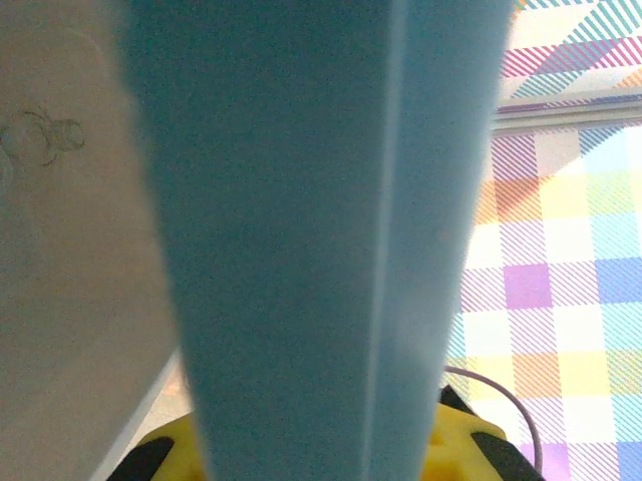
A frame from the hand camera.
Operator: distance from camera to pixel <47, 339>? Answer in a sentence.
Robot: It's 26.4 cm away.
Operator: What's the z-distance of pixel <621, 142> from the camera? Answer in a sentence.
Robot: I'd say 78.1 cm.
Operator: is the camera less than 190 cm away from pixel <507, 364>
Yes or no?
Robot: Yes
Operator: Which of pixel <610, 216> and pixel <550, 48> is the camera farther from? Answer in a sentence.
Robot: It would be pixel <610, 216>.
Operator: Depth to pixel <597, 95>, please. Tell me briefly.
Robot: Roughly 72.5 cm.
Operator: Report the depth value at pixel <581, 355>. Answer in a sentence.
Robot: That's 76.3 cm.
